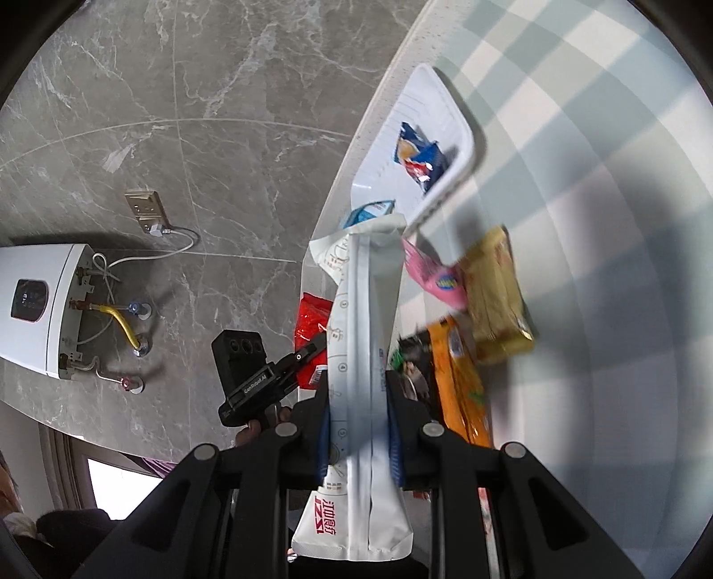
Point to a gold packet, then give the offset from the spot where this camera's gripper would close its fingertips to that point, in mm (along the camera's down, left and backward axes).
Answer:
[499, 294], offset (-44, -90, -29)

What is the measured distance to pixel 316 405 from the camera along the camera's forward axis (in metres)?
0.093

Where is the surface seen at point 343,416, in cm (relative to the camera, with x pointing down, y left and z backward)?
(4.1, 0.5, -9.4)

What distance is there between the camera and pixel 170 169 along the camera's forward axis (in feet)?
1.260

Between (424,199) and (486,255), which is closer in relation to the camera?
(486,255)

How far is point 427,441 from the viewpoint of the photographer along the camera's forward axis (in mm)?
70

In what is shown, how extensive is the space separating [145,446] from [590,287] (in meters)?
0.879

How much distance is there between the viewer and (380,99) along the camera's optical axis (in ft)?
0.982

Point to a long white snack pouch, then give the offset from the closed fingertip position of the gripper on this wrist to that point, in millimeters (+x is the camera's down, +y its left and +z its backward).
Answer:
[361,379], offset (-10, 0, 33)

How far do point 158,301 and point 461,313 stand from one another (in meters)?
0.765

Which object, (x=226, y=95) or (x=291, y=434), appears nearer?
(x=291, y=434)

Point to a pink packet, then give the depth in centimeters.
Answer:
(437,279), 21.1 centimeters

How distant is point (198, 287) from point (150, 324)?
0.181m

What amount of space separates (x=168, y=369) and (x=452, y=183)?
2.449 ft

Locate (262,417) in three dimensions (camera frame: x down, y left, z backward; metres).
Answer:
(0.143, 0.123, -0.314)

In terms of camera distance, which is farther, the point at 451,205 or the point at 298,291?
the point at 298,291

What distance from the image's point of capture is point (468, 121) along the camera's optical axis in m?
0.206

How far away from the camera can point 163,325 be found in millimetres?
607

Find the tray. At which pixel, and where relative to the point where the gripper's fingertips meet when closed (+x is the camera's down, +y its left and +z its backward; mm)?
(464, 147), offset (-160, -82, -46)

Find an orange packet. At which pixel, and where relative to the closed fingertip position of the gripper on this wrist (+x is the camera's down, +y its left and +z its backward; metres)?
(464, 388), offset (0.021, -0.073, -0.045)

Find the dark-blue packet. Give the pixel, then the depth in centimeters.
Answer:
[421,161], 22.4 centimeters

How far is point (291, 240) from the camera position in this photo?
69.0 cm

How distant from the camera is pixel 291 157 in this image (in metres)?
0.420
